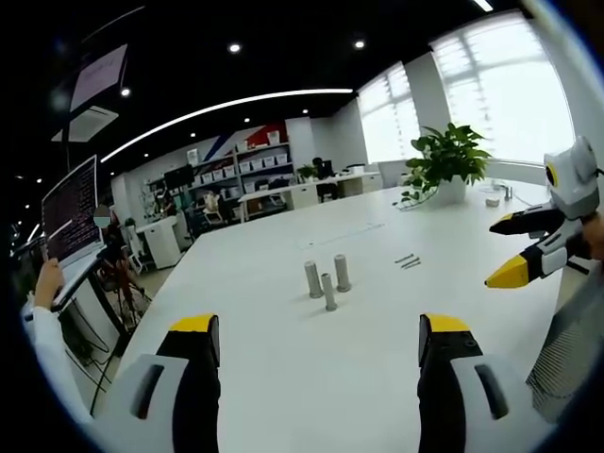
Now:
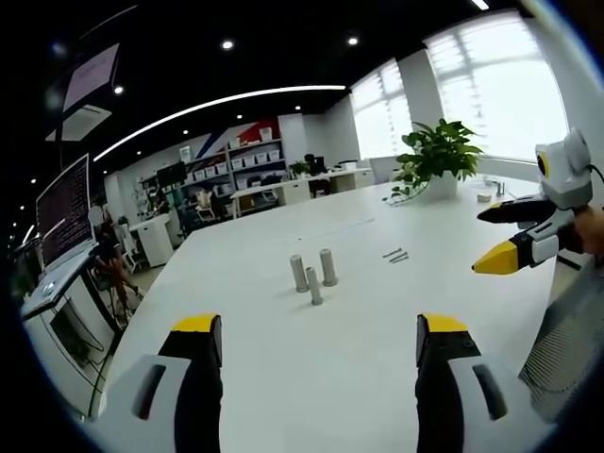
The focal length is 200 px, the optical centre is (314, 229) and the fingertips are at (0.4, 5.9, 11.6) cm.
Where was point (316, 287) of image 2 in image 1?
[331, 293]
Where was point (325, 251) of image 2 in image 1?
[339, 257]
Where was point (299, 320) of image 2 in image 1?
[310, 325]
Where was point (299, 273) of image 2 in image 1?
[313, 278]
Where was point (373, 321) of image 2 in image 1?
[386, 326]
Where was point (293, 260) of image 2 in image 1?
[307, 266]
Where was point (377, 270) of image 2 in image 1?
[390, 275]
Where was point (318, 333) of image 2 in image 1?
[332, 339]
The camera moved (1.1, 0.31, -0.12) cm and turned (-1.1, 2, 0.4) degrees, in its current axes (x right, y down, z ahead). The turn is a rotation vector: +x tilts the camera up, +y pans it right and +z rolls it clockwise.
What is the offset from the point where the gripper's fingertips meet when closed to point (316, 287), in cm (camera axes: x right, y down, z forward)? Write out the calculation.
In image 1: (331, 293)
Lens distortion: small
Without the rotation = (331, 293) rotated by (1.1, -2, -0.4) degrees = (324, 289)
Shift in x = 324 - 316 = 8 px, too small to triangulate
Estimated depth ≈ 29.3 cm
Right of the camera ≈ 0.4 cm
Down from the camera ≈ 8.7 cm
Offset = (right, down, depth) - fingertips = (0.4, 8.7, 29.3) - (0.4, 5.9, 11.6) = (0.0, 2.8, 17.7) cm
Between the fingers? no
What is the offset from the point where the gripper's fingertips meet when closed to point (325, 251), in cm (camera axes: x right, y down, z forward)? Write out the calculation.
In image 1: (339, 257)
Lens distortion: small
Without the rotation = (339, 257) rotated by (1.1, -2, -0.4) degrees = (332, 253)
Shift in x = 332 - 325 = 7 px, too small to triangulate
Estimated depth ≈ 33.1 cm
Right of the camera = (x - centre x) × depth / focal length = (325 - 314) × 33.1 / 200 = 1.8 cm
Down from the camera = (y - centre y) × depth / focal length = (251 - 229) × 33.1 / 200 = 3.6 cm
Offset = (right, down, depth) - fingertips = (1.8, 3.6, 33.1) - (0.4, 5.9, 11.6) = (1.4, -2.3, 21.5) cm
Between the fingers? no
